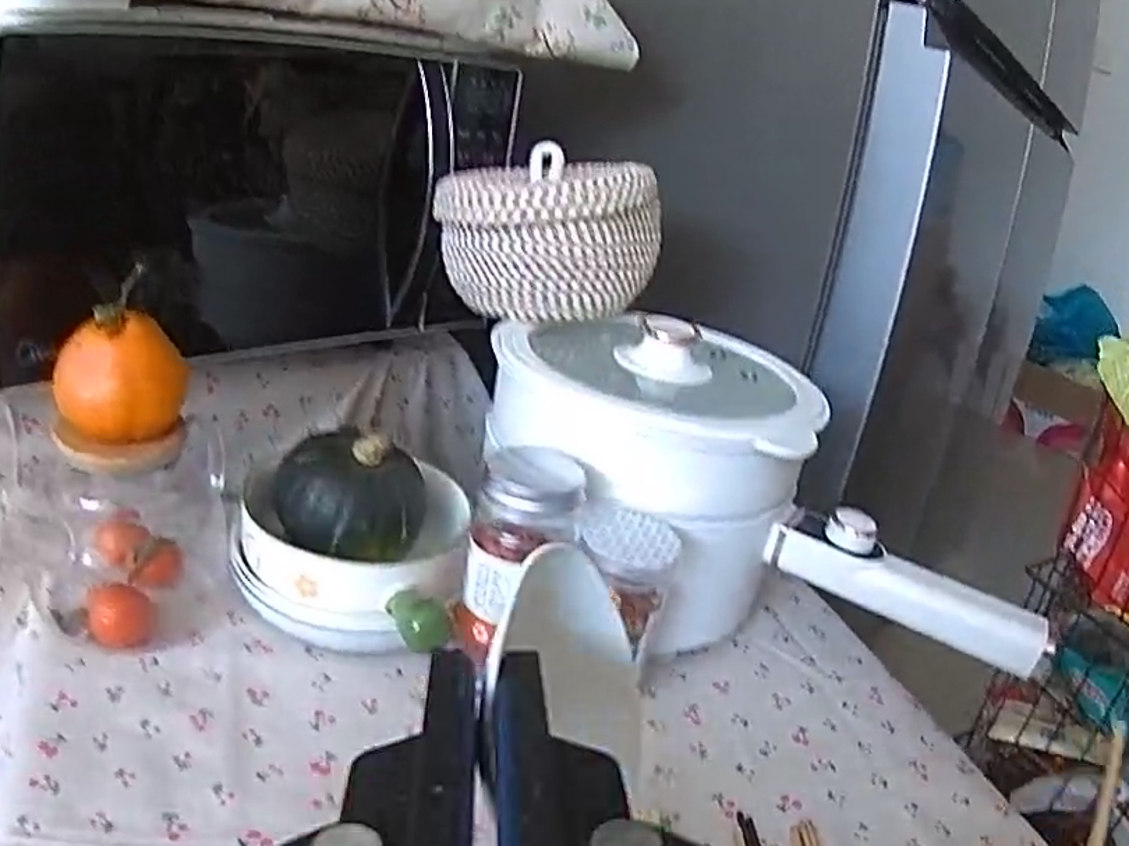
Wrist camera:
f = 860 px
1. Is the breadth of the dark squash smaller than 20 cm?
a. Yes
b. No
a
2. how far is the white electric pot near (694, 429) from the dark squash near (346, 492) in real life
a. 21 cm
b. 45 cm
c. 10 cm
a
